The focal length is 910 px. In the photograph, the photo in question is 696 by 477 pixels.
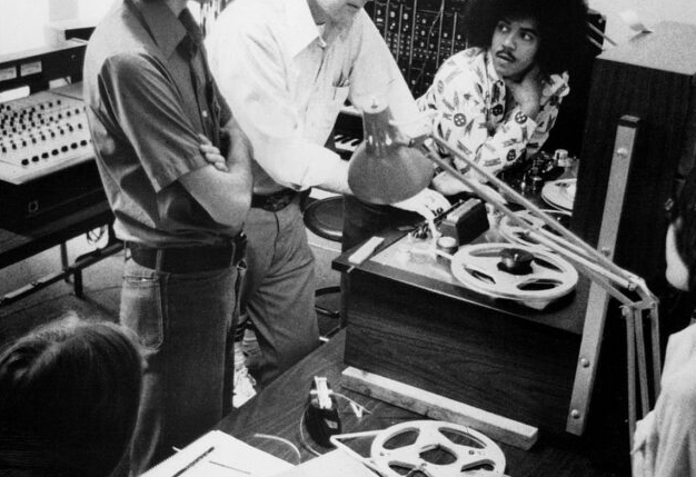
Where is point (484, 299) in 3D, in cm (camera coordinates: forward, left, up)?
(154, -23, -10)

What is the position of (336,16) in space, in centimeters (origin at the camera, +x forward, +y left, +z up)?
(219, 3, 53)

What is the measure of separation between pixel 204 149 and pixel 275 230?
56cm

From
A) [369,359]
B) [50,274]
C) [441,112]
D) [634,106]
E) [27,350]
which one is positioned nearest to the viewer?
[27,350]

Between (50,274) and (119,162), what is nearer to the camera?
(119,162)

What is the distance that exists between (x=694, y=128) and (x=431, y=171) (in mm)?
458

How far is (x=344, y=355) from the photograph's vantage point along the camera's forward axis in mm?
1736

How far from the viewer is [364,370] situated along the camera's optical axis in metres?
1.69

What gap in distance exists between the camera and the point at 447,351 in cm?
160

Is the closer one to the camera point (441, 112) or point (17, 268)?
point (441, 112)

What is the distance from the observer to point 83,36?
2.50m

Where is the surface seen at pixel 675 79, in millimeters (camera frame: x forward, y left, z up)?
(1297, -466, 226)

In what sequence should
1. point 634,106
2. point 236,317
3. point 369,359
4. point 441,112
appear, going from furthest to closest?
point 441,112 > point 236,317 > point 369,359 > point 634,106

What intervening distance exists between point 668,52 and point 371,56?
1056 mm

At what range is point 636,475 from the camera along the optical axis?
1183 millimetres

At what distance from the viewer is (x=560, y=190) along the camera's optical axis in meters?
2.48

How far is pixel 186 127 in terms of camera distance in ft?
5.31

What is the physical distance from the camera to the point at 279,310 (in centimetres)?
228

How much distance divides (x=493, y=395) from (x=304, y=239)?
846 millimetres

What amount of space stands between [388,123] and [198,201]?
0.47 metres

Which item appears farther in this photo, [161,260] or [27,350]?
[161,260]

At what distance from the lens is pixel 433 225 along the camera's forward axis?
1.82 metres

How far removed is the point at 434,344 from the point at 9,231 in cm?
105
